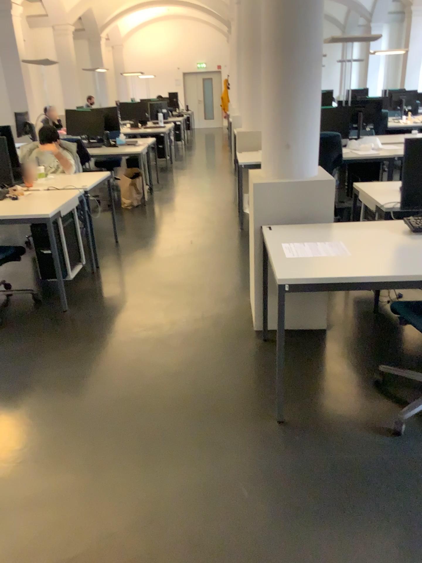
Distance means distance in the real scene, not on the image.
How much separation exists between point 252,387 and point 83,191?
2261 mm

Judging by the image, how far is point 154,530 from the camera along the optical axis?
168cm

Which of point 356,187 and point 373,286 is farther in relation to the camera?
point 356,187

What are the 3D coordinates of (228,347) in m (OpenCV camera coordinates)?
(0.11, 0.44, 2.87)

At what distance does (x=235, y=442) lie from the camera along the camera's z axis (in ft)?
6.86

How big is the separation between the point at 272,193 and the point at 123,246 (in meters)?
2.47

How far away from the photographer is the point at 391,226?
99.0 inches

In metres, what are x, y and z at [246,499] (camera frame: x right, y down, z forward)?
(0.14, 0.86, 1.79)

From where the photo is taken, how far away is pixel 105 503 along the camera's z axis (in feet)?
5.91

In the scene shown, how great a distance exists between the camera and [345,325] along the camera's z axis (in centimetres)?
308

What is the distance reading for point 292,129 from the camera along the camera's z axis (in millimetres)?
2609

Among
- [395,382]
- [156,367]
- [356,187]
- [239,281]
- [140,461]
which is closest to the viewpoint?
[140,461]

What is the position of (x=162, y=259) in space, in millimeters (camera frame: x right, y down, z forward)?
(-448, -150, 4414)

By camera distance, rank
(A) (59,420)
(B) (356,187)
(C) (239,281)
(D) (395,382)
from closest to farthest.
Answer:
(A) (59,420) < (D) (395,382) < (B) (356,187) < (C) (239,281)

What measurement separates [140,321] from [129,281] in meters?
0.77

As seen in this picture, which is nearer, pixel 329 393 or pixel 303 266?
pixel 303 266

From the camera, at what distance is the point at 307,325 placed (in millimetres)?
2922

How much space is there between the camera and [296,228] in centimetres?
255

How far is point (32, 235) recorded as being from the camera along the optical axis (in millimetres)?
3371

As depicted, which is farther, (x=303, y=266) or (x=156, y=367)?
(x=156, y=367)

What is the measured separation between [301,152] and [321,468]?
168 cm

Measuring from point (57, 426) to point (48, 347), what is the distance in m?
0.83

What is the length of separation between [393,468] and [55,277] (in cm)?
249
